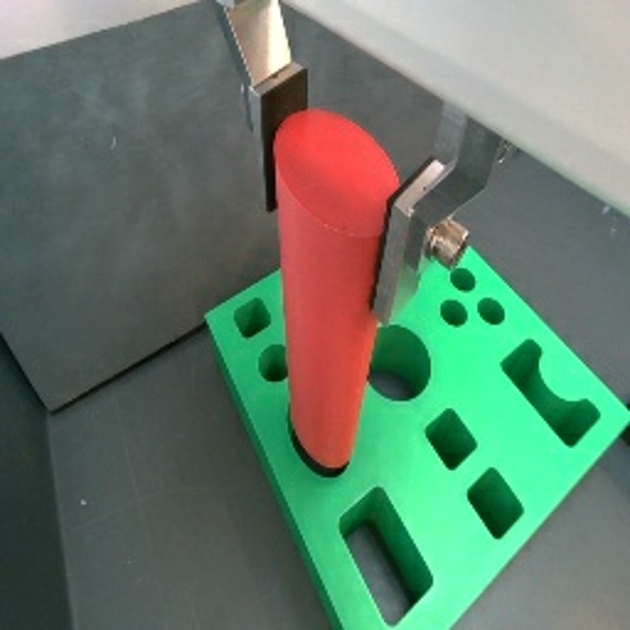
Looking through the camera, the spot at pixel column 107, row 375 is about 339 mm away.
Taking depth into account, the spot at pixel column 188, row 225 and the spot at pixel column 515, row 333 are 290 mm apart.
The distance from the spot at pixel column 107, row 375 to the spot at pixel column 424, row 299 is 280 mm.
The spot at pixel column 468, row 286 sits 347 mm from the camera.
